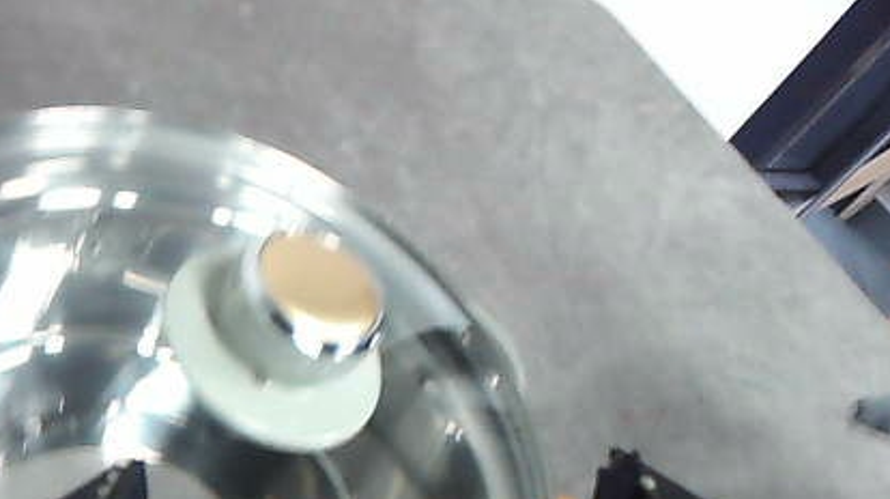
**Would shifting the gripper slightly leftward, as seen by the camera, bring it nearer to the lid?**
yes

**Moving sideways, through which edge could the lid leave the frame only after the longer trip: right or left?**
right

